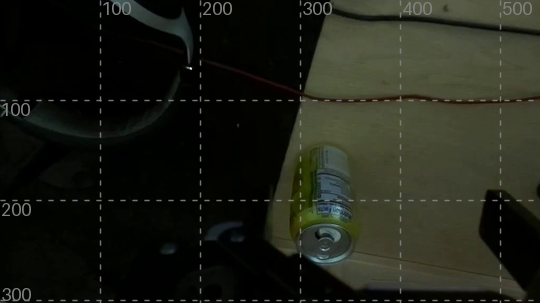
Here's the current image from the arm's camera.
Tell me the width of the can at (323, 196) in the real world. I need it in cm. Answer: Around 6.2 centimetres
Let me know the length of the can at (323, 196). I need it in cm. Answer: Around 12.7 centimetres
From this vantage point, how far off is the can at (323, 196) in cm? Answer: Around 35.5 centimetres
